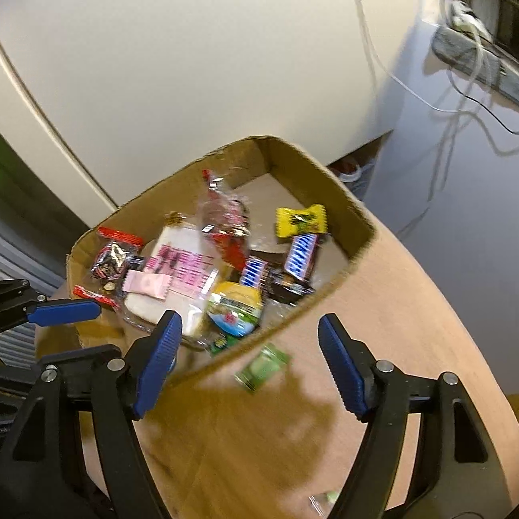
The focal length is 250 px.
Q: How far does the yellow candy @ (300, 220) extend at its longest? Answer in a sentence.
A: Measured end to end, the yellow candy @ (300, 220) is approximately 5.0 centimeters.
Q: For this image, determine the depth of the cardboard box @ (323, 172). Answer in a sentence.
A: From where the picture was taken, the cardboard box @ (323, 172) is about 20.6 centimeters away.
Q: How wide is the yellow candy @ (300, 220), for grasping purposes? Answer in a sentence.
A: The width across the yellow candy @ (300, 220) works out to 2.4 centimeters.
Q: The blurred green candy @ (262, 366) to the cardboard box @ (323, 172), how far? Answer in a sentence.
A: A straight line from the blurred green candy @ (262, 366) to the cardboard box @ (323, 172) would be 18.1 centimeters long.
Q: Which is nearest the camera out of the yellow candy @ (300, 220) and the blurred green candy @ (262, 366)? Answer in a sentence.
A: In the depth comparison of the yellow candy @ (300, 220) and the blurred green candy @ (262, 366), the closer one is the blurred green candy.
